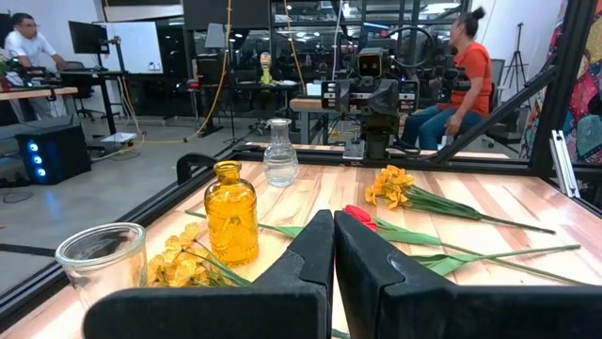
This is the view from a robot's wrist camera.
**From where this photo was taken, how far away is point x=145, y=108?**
about 556.0 cm

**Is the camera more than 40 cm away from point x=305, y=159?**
yes

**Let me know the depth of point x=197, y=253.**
about 34.2 cm

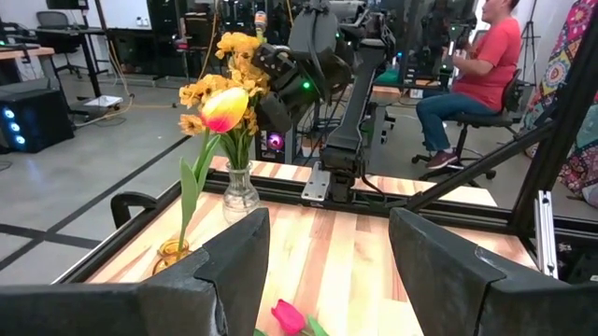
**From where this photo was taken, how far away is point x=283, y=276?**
about 49.2 cm

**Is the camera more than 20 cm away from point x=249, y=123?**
yes

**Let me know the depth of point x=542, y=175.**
about 54.3 cm

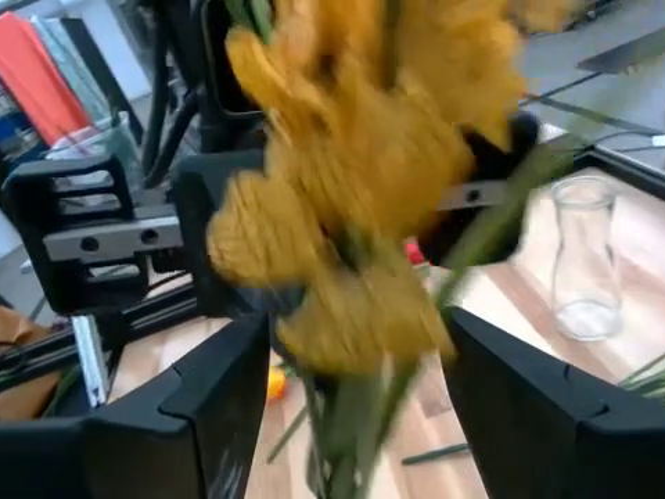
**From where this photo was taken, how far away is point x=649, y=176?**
about 56.3 cm

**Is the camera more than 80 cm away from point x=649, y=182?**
no

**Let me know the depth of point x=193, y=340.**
about 62.2 cm

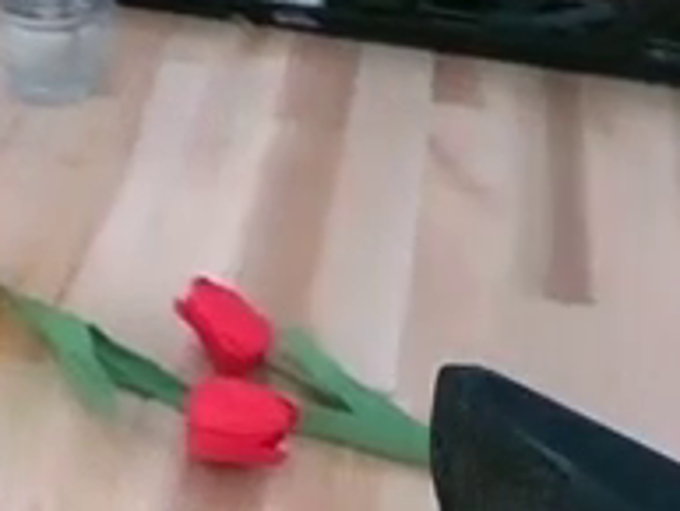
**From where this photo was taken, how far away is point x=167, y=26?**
about 73.4 cm

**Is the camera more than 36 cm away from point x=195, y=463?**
yes

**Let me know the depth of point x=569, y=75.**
about 74.5 cm

